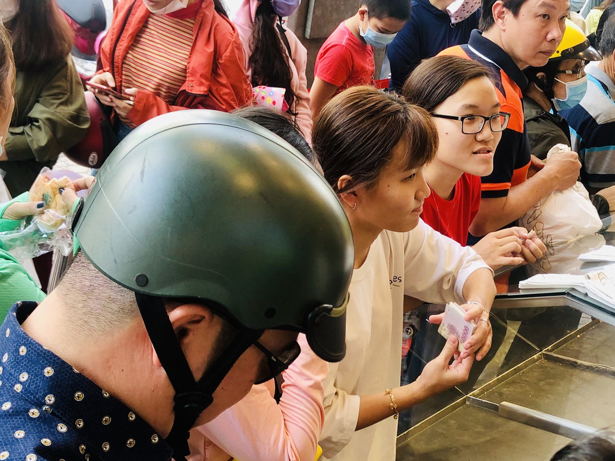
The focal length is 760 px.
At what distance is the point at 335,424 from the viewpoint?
6.11 ft

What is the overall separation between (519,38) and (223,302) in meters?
2.47

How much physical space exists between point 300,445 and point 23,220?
1063 mm

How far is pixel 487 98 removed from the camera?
2.46m

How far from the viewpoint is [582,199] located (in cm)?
295

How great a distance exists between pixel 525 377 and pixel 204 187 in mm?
1850

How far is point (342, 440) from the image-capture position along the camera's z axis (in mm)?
1917

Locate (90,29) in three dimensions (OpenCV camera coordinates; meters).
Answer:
(-1.38, -1.28, 5.03)

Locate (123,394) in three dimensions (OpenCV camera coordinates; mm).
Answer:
(-236, 212, 993)

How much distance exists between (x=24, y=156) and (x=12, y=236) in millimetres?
1205

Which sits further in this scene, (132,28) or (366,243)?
(132,28)

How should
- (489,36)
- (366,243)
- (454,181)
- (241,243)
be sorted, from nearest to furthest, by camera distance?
(241,243), (366,243), (454,181), (489,36)

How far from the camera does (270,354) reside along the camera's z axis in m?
1.04

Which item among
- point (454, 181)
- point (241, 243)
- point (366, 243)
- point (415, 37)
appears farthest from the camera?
point (415, 37)

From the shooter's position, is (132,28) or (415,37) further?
(415,37)

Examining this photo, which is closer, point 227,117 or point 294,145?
point 227,117

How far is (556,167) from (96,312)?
2.22 meters

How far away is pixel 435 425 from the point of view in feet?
7.90

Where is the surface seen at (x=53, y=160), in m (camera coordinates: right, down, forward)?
(-1.07, -0.29, 3.34)

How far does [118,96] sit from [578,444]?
116 inches

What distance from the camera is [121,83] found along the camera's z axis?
3.63 m

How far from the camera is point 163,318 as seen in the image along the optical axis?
95 centimetres

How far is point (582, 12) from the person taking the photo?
7.06 m
